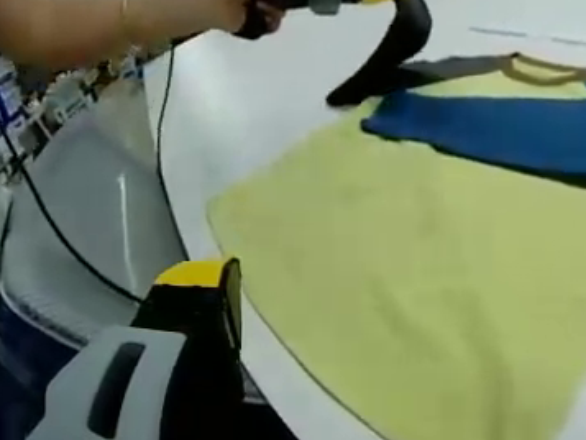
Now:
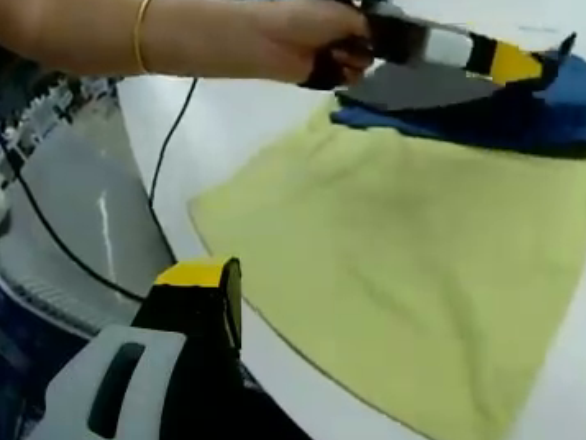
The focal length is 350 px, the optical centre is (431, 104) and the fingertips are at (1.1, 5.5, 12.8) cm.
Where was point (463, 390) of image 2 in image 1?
[481, 428]
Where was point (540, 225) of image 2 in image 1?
[576, 261]
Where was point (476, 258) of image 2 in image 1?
[505, 286]
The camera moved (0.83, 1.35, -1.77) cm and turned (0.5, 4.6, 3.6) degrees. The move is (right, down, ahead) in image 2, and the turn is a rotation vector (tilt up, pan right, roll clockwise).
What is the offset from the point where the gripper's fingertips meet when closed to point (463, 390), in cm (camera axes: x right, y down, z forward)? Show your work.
Same point in image 1: (481, 428)
Lens distortion: too large to triangulate
Estimated depth: about 13.5 cm
Right of the camera: about 1.7 cm
Down from the camera: about 14.7 cm
From the fingertips = (right, down, depth) - fingertips = (1.7, 14.7, 13.5) - (1.1, 5.5, 12.8) = (0.6, 9.2, 0.7) cm
Between the fingers? no
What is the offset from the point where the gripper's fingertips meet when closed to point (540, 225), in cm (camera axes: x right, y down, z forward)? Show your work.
Same point in image 1: (576, 261)
Lens distortion: too large to triangulate
Estimated depth: about 21.7 cm
Right of the camera: about 7.4 cm
Down from the camera: about 8.1 cm
From the fingertips = (right, down, depth) - fingertips = (7.4, 8.1, 21.7) - (1.1, 5.5, 12.8) = (6.3, 2.6, 8.9) cm
Between the fingers? no
